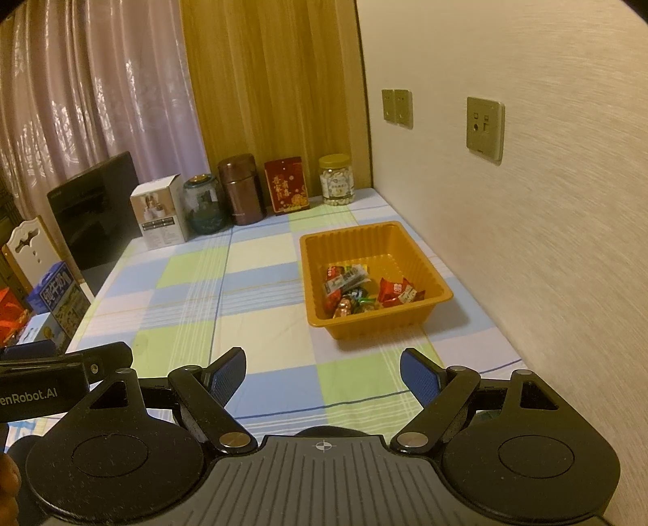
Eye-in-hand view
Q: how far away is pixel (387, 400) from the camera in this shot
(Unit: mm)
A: 371 millimeters
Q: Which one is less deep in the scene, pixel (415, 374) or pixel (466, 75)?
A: pixel (415, 374)
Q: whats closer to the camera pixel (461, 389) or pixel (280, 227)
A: pixel (461, 389)
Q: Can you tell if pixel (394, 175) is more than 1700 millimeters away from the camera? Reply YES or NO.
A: NO
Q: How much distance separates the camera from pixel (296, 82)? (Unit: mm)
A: 744 millimeters
